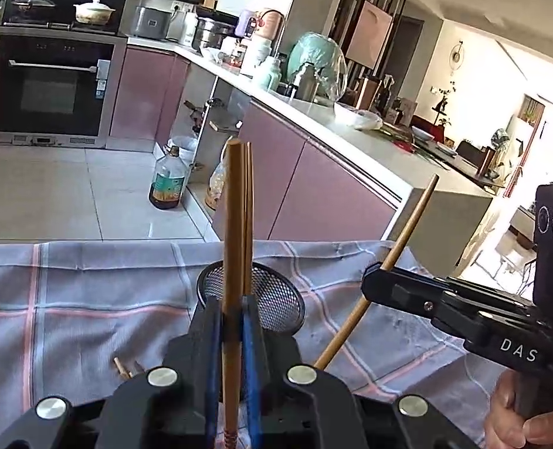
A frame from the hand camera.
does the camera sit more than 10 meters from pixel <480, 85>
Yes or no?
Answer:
no
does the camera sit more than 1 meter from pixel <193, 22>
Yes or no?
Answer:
yes
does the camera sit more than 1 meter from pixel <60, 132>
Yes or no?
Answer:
yes
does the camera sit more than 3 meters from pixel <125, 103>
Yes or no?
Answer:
no
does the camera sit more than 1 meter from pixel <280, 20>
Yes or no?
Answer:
yes
